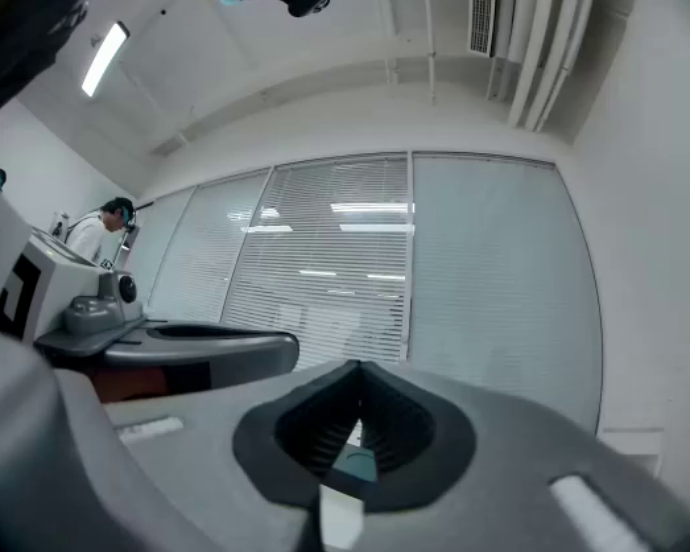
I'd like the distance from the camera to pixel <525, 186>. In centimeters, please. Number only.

93.0

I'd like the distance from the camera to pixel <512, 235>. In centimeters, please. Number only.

88.1

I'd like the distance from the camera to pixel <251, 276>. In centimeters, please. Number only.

126.3

